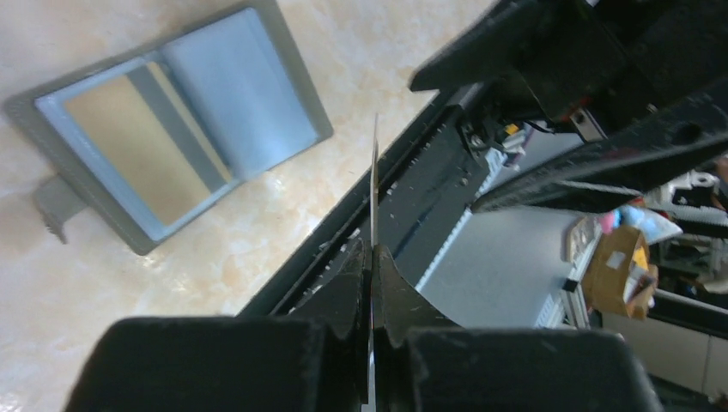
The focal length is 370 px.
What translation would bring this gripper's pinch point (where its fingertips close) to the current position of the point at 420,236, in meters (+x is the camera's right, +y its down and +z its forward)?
(0.057, 0.015, 0.271)

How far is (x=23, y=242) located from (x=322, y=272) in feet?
0.67

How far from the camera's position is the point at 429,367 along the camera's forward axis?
0.101 ft

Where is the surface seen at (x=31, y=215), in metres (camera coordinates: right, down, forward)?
(-0.180, 0.005, 0.195)

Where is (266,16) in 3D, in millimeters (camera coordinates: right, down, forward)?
(-63, -115, 224)

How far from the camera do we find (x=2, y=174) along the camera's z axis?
0.18 m

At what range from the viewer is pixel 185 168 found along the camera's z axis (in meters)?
0.24

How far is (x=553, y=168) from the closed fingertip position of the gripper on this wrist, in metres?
0.08

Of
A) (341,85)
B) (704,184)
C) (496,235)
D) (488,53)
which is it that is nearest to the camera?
(488,53)

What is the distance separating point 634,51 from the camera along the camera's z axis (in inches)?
6.45

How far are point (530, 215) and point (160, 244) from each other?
559mm

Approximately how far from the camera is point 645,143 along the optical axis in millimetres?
138

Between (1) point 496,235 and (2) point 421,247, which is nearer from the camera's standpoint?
(2) point 421,247

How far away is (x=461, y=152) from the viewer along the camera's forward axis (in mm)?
454

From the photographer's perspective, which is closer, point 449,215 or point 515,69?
point 515,69

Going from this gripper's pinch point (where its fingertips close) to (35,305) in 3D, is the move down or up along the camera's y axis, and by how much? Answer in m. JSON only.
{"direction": "down", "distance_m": 0.035}

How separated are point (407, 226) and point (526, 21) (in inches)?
10.11

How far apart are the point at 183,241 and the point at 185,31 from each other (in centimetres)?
13.6

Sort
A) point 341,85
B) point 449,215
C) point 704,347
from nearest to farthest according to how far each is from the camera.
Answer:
point 341,85, point 449,215, point 704,347

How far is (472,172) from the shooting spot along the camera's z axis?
1.548 feet

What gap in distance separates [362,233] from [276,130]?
0.14m

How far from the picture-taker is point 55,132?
0.644 ft

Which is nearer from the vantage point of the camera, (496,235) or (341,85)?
(341,85)

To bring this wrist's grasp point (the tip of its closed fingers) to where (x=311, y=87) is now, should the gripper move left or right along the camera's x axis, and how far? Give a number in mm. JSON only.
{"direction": "left", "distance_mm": 41}

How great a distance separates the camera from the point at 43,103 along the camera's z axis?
0.19m

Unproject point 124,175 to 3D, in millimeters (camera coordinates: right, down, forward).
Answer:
(-145, -18, 218)

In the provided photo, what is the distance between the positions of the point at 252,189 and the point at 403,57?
0.660ft
